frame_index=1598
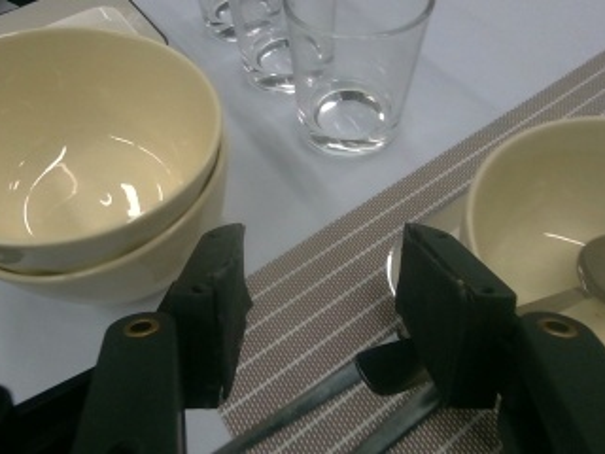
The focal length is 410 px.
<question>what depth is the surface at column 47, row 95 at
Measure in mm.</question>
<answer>The camera sees the surface at column 47, row 95 at a depth of 195 mm.</answer>
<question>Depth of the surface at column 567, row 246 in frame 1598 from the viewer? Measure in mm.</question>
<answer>The range from the camera to the surface at column 567, row 246 in frame 1598 is 195 mm.</answer>
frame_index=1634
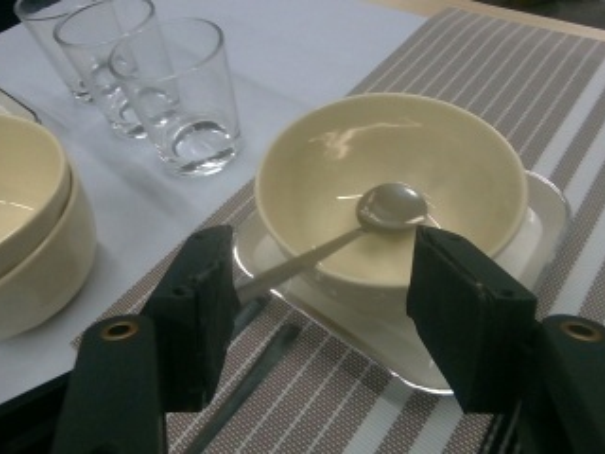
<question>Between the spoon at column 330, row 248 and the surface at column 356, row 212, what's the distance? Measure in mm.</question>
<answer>The distance from the spoon at column 330, row 248 to the surface at column 356, row 212 is 55 mm.</answer>
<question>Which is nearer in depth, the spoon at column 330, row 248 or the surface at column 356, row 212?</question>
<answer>Looking at the spoon at column 330, row 248 and the surface at column 356, row 212, the camera sits closer to the spoon at column 330, row 248.</answer>
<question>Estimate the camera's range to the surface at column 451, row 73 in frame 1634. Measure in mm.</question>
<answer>In camera coordinates, the surface at column 451, row 73 in frame 1634 has a depth of 348 mm.</answer>
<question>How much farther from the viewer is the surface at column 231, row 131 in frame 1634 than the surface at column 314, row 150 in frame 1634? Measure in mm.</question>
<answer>The depth gap between the surface at column 314, row 150 in frame 1634 and the farther surface at column 231, row 131 in frame 1634 is 58 mm.</answer>
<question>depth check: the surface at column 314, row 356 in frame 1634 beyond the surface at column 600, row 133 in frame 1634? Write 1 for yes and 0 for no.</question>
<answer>0</answer>
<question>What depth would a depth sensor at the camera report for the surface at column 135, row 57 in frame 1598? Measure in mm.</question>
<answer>The surface at column 135, row 57 in frame 1598 appears at a camera distance of 195 mm.</answer>
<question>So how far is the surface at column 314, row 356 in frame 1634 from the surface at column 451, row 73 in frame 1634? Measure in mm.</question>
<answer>Measured point to point, the surface at column 314, row 356 in frame 1634 and the surface at column 451, row 73 in frame 1634 are 266 mm apart.</answer>
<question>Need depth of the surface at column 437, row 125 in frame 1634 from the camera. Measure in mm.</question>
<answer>From where the picture was taken, the surface at column 437, row 125 in frame 1634 is about 225 mm away.</answer>
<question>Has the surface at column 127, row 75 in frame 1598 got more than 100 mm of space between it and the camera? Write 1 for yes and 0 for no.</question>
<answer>1</answer>
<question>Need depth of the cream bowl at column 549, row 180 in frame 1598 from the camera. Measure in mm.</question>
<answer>Relative to the camera, the cream bowl at column 549, row 180 in frame 1598 sits at a depth of 185 mm.</answer>
